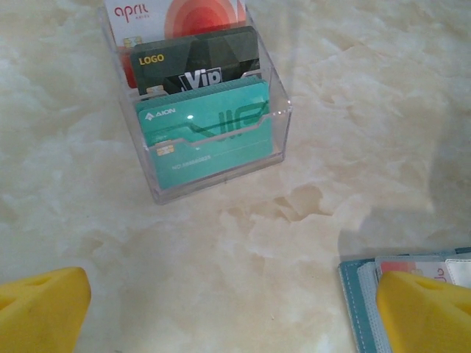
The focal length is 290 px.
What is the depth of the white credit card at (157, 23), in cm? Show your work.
Physical size ≈ 8.5 cm
Opposite edges: (110, 23), (238, 23)
Size in pixels = 238 - 110 = 128 px
Depth = focal length · physical size / size in pixels = 290 · 8.5 / 128 = 19.3 cm
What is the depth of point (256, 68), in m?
0.209
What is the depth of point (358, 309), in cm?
18.7
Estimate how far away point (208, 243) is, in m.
0.196
